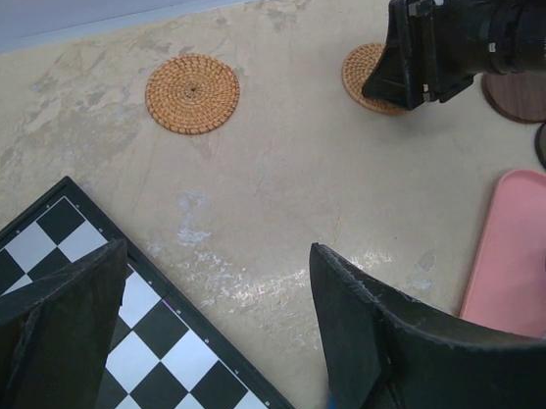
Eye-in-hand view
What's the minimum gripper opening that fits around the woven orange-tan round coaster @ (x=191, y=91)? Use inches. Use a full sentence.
To fit around the woven orange-tan round coaster @ (x=191, y=91), the fingers should spread 4.2 inches.

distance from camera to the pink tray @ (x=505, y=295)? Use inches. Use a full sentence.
From the lens, the pink tray @ (x=505, y=295) is about 14.3 inches away.

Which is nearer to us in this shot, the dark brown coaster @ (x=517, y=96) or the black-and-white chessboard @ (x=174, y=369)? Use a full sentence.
Of the dark brown coaster @ (x=517, y=96) and the black-and-white chessboard @ (x=174, y=369), the camera is closer to the black-and-white chessboard.

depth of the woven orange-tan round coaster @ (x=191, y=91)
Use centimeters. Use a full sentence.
The woven orange-tan round coaster @ (x=191, y=91) sits 43.7 centimeters from the camera.

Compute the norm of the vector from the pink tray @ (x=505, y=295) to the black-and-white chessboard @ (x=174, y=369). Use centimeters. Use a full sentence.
A straight line from the pink tray @ (x=505, y=295) to the black-and-white chessboard @ (x=174, y=369) would be 31.7 centimeters long.

